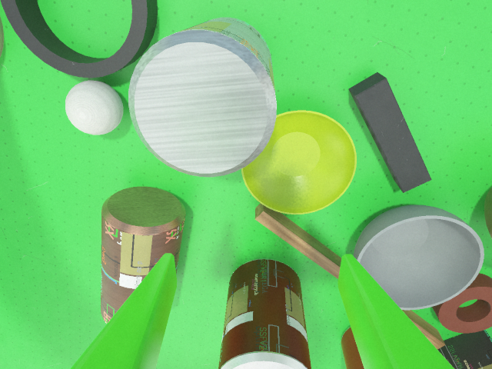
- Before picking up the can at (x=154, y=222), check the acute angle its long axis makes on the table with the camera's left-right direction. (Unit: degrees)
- 78°
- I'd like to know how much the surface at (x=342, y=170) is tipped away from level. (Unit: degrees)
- 47°
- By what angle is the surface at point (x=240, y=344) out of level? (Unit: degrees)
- 90°
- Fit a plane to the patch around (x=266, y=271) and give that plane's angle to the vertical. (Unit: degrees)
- 0°
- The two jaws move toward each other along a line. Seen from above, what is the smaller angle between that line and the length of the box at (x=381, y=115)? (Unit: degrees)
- 57°
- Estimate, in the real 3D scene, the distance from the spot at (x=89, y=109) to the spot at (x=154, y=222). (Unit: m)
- 0.09 m
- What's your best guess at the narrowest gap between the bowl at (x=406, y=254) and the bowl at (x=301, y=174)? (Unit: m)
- 0.04 m
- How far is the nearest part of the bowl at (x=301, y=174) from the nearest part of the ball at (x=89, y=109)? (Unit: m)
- 0.10 m
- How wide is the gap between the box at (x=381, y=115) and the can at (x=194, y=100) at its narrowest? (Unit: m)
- 0.06 m
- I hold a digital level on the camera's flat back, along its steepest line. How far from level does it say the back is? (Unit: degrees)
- 29°
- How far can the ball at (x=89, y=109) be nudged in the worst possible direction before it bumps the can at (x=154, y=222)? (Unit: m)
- 0.05 m
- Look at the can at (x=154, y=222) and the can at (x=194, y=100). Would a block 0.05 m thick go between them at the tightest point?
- yes
